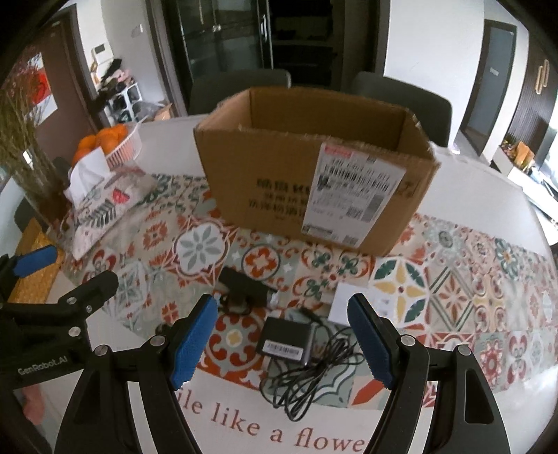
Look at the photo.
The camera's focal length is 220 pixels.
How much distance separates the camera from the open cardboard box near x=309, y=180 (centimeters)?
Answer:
About 19.7 cm from the camera.
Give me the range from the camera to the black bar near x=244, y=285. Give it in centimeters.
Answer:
Roughly 22.8 cm.
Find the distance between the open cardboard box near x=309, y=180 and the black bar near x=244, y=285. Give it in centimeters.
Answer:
The distance is about 12.8 cm.
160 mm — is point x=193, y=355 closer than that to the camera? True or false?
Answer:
True
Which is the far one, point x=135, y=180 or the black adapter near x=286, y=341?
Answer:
Point x=135, y=180 sits farther back.
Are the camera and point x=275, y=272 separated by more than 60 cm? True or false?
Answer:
False
